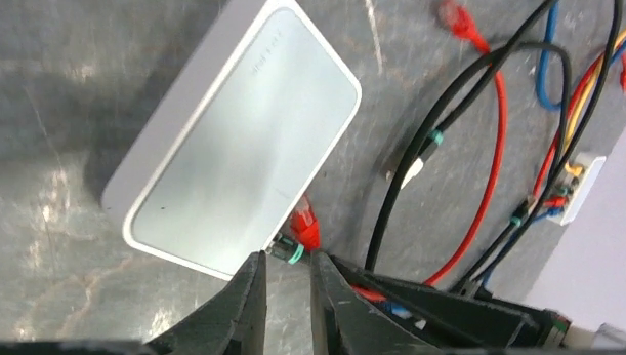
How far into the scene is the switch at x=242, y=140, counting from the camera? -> 17 cm
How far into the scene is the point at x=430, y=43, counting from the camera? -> 27 cm
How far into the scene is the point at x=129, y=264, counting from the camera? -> 18 cm
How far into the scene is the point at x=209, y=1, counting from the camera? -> 16 cm
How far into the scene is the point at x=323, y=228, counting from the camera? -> 27 cm
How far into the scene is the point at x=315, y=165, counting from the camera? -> 20 cm
